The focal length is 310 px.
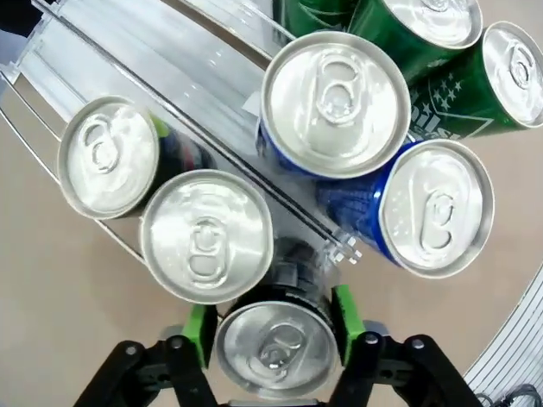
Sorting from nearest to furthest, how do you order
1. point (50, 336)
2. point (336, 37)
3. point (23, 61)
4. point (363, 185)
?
point (336, 37)
point (363, 185)
point (23, 61)
point (50, 336)

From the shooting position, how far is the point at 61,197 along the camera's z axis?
240mm

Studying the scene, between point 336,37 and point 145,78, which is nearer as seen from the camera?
point 336,37

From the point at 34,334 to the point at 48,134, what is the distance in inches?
8.58

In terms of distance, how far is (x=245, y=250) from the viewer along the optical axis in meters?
0.119

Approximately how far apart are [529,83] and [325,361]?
154 millimetres

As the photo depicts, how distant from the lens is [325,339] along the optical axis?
0.348 ft

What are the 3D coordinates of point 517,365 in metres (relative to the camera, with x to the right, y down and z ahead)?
(0.315, 0.208, 0.267)

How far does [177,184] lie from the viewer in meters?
0.118

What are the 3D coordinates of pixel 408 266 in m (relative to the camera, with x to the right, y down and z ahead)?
(0.050, 0.023, 0.103)

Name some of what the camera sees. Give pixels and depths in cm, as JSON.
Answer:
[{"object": "black can", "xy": [277, 350], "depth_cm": 10.7}]

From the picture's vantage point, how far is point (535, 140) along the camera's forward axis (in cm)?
24.8

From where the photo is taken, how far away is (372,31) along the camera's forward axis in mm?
119

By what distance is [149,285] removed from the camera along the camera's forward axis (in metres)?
0.248

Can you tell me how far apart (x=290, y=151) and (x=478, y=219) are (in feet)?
0.265

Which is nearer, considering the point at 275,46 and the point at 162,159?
the point at 162,159

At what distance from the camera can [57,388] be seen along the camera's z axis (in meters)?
0.255

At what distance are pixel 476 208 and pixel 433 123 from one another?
73 millimetres
